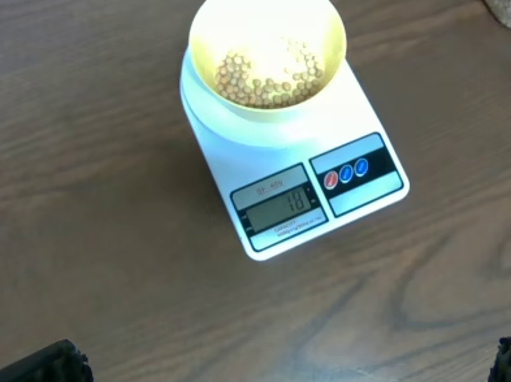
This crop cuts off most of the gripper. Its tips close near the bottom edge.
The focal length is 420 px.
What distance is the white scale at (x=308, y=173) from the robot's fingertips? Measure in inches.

10.8 inches

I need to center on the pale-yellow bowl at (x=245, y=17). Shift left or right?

left

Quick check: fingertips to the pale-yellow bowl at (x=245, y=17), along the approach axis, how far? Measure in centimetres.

31.4 centimetres

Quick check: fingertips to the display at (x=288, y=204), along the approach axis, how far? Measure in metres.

0.253 metres

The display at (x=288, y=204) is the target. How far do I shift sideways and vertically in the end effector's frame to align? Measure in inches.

0.2 inches to the left / 2.7 inches down

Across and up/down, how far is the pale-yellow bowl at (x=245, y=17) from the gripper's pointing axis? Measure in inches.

1.6 inches to the left / 2.8 inches up

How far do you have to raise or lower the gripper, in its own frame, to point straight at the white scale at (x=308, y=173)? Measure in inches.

1.9 inches down

